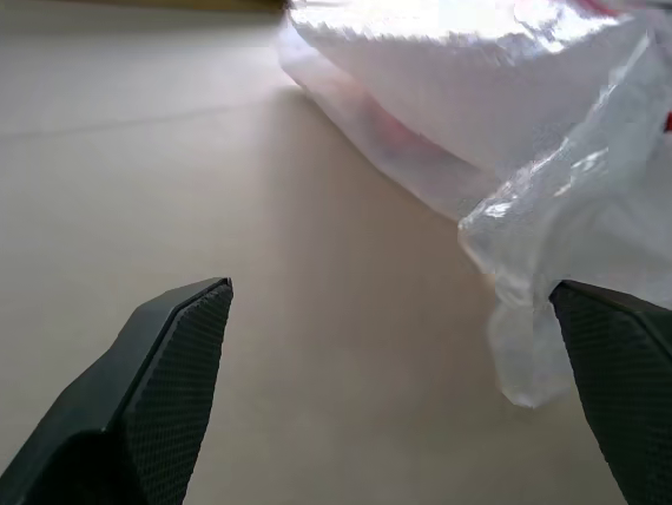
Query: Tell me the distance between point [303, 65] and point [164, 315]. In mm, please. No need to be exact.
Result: Around 219 mm, point to point.
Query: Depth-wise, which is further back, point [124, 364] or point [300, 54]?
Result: Probably point [300, 54].
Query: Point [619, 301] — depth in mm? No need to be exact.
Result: 79 mm or so.
